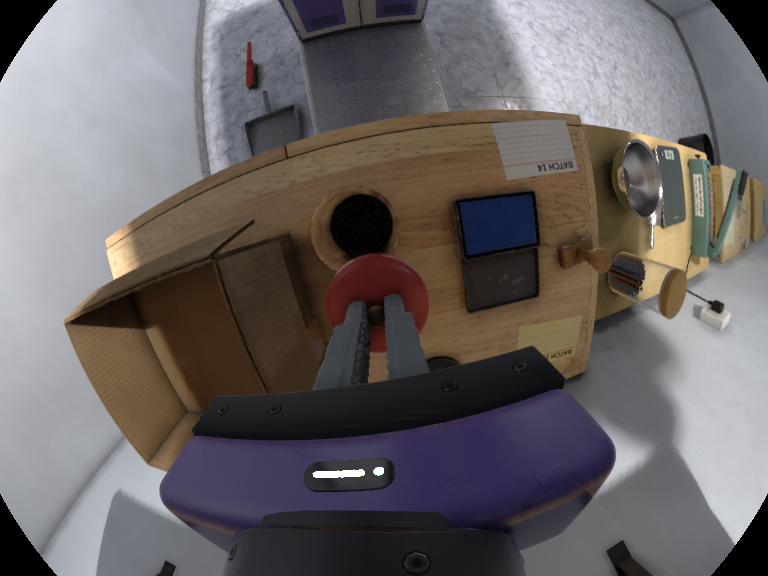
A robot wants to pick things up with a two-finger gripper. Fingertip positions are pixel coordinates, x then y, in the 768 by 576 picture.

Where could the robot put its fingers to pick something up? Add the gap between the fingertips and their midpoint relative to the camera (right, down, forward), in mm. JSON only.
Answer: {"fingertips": [[573, 269], [606, 242]], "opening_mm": 72, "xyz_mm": [268, -42, 264]}

